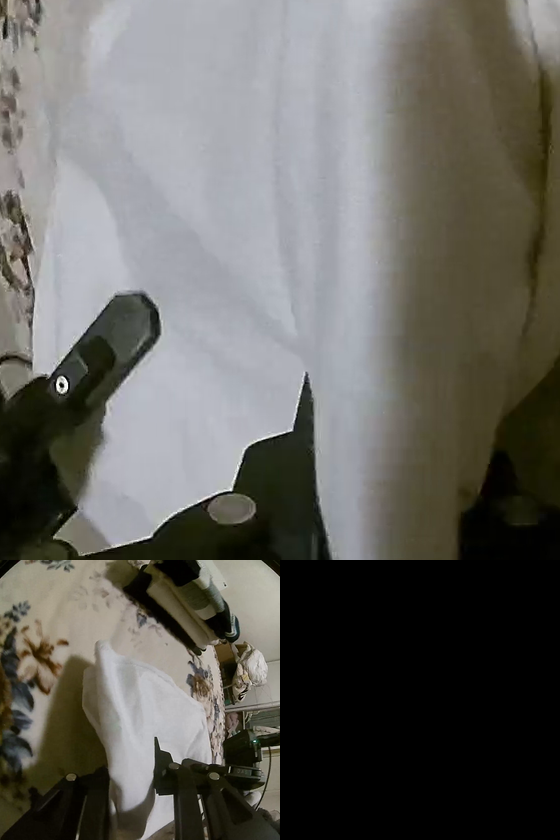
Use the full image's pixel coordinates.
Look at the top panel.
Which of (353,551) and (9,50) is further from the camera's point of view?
(9,50)

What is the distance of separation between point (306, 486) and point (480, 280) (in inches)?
1.54

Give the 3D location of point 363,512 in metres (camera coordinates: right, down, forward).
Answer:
(0.010, 0.029, 0.073)

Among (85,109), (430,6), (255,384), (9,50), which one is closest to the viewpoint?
(430,6)

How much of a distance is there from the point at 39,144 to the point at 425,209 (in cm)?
49.8

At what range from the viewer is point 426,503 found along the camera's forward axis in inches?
2.89

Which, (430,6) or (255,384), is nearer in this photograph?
(430,6)

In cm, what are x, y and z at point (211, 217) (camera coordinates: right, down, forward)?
(-1.7, -1.5, 15.1)

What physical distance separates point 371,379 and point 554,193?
0.125ft

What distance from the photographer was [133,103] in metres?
0.178

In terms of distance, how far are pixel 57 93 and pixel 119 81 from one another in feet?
0.859

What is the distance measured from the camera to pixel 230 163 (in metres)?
0.143

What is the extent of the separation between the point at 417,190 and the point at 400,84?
13 mm

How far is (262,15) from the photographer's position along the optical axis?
0.429 feet

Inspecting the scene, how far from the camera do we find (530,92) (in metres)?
0.082

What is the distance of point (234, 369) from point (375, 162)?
0.287 ft

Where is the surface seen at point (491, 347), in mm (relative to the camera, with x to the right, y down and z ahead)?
(28, 10, 80)

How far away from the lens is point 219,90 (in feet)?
0.478

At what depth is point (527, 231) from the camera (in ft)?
0.267

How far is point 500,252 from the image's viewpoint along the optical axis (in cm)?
7.9

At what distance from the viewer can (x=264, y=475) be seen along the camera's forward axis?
3.56 inches

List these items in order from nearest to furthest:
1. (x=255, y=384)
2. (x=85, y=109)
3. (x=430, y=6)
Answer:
(x=430, y=6) → (x=255, y=384) → (x=85, y=109)

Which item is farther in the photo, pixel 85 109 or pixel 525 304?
pixel 85 109
